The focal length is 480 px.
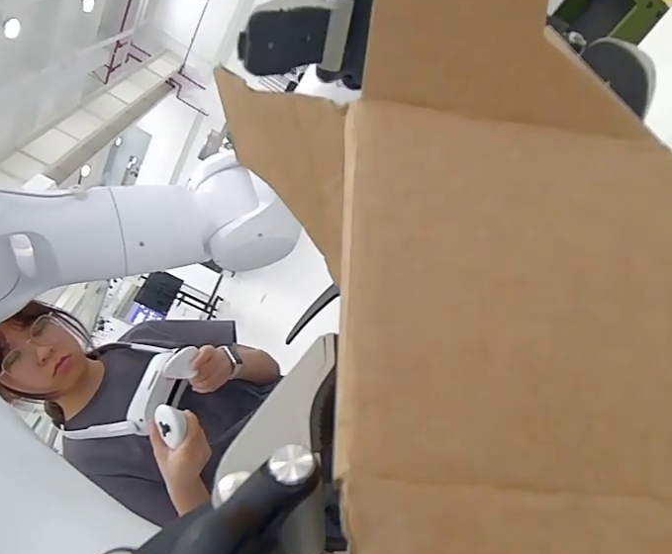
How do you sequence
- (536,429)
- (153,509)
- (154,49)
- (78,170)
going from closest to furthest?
(536,429) → (153,509) → (78,170) → (154,49)

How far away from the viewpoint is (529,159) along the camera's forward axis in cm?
9.4

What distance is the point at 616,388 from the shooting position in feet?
0.219

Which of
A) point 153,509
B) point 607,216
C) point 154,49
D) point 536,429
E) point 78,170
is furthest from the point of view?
point 154,49

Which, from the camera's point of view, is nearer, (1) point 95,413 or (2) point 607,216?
(2) point 607,216

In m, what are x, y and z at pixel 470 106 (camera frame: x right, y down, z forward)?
(0.028, -0.036, 0.100)

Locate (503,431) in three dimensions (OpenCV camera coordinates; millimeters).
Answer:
(23, 21, 62)

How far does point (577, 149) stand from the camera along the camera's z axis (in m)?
0.096

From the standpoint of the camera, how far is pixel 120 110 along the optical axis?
627.3 centimetres

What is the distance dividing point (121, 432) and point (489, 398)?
91.2 centimetres

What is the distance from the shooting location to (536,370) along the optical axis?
0.223 feet

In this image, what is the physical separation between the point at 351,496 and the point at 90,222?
450mm

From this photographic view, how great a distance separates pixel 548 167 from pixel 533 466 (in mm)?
60

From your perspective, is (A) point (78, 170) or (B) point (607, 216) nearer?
(B) point (607, 216)

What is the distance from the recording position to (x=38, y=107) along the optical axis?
5.772 meters

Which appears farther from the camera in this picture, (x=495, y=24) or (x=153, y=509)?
(x=153, y=509)

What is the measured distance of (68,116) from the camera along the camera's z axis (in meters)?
6.203

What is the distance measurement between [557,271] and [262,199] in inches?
16.62

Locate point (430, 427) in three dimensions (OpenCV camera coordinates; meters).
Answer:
(0.012, 0.020, 0.062)

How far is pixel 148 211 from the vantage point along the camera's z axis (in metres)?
0.459

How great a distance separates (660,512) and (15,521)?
0.346 meters

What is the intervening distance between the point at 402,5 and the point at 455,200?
0.042 meters

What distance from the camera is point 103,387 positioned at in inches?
34.09
